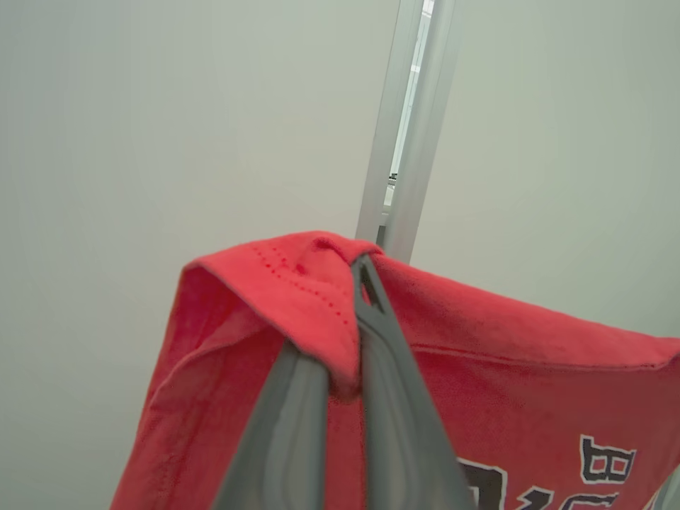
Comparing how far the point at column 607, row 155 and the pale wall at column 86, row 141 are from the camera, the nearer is the pale wall at column 86, row 141.
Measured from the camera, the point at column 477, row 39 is 44.7 centimeters away.
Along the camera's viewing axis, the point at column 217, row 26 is 34.4 centimeters out.
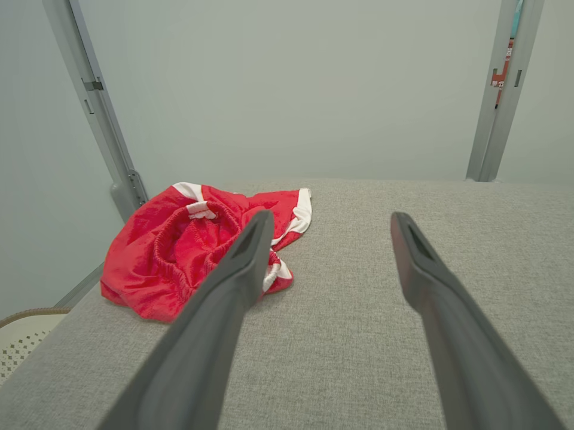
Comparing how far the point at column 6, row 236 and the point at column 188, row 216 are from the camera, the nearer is the point at column 188, row 216.
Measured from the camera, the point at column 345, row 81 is 66.2 centimeters away.
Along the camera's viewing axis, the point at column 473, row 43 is 55.7 centimeters out.
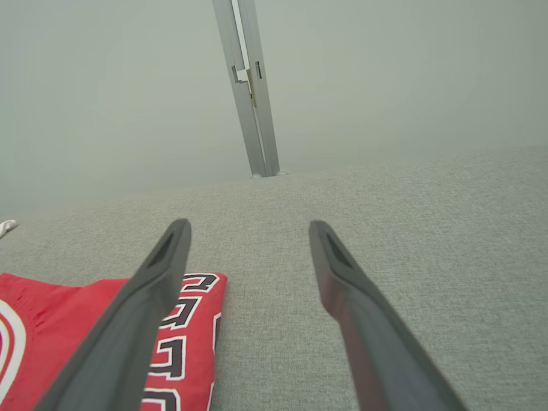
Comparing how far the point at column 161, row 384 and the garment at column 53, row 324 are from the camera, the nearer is the point at column 161, row 384.
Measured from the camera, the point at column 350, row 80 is 64.8 centimeters away.
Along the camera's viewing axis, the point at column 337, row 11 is 58.3 centimeters out.
